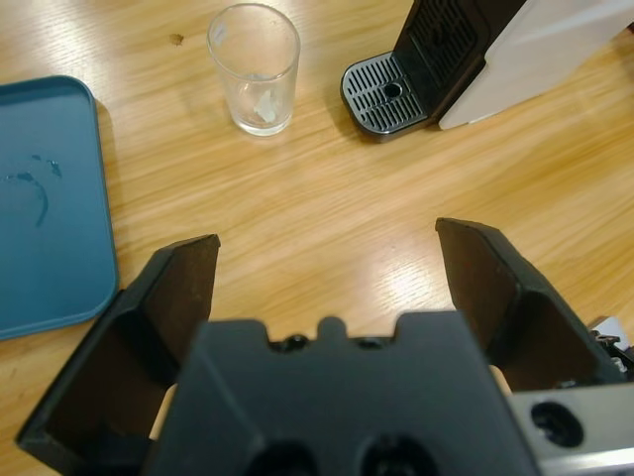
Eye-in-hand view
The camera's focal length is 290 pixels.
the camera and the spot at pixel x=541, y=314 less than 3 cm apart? no
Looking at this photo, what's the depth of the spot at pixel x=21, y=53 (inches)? 11.1
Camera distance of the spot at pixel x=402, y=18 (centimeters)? 35.5
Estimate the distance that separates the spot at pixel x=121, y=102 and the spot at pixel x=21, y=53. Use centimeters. 12.3
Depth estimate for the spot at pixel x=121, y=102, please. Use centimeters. 29.1
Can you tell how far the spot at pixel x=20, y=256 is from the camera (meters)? 0.258
